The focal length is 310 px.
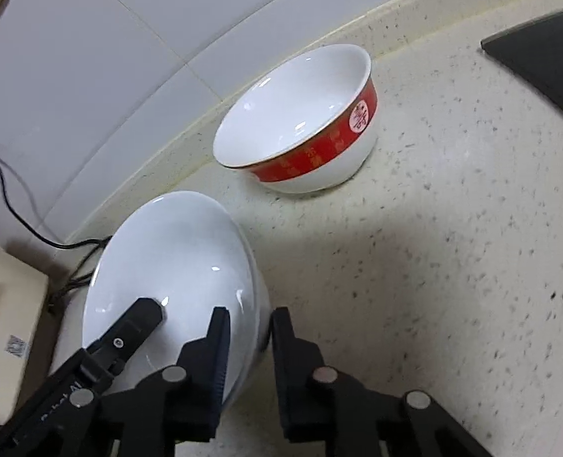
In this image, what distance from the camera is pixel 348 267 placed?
0.142 m

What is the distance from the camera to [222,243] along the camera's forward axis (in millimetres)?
151

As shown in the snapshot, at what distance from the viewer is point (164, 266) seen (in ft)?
0.528

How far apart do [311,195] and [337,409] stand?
0.138 metres

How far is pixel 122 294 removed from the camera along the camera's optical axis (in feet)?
0.495

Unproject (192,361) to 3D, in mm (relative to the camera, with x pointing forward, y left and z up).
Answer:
(80, 25, -39)

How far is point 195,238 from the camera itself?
15.6cm

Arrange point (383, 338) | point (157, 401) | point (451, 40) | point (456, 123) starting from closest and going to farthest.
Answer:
point (157, 401) → point (383, 338) → point (456, 123) → point (451, 40)

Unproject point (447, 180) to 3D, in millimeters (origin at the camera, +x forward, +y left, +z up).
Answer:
(133, -82, 24)

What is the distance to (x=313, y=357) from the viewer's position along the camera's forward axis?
8.5 centimetres

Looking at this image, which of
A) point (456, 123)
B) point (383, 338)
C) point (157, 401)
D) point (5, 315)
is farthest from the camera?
point (5, 315)

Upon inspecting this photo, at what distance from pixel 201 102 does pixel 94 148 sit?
0.137 metres

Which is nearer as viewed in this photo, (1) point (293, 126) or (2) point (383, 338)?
(2) point (383, 338)

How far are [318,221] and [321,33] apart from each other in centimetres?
16.8

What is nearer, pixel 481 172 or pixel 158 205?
pixel 481 172

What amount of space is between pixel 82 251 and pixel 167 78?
0.313 metres

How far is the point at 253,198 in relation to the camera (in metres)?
0.218

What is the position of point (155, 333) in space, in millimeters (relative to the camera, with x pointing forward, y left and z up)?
(154, 70, -60)

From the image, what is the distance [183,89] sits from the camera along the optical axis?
9.91 inches

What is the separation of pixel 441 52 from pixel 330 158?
0.151 meters

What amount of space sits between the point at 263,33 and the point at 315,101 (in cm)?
9.2

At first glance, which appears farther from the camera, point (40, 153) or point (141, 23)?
point (40, 153)

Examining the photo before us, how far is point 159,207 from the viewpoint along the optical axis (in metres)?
0.151
